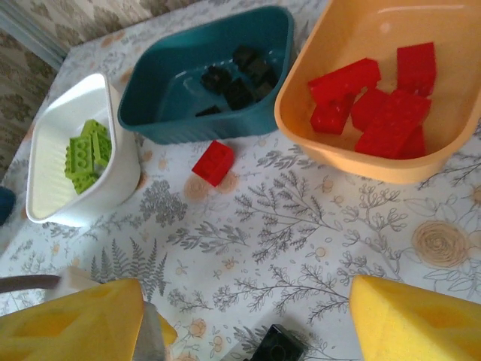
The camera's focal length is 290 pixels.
Is the closest approach of the TCP's axis to the single red brick within 4 centimeters?
No.
Is the closest approach of the TCP's axis to the orange tray seen at (361,161) within 5 centimeters?
No.
Is the closest approach of the TCP's axis to the teal tray seen at (196,121) within 3 centimeters?
No.
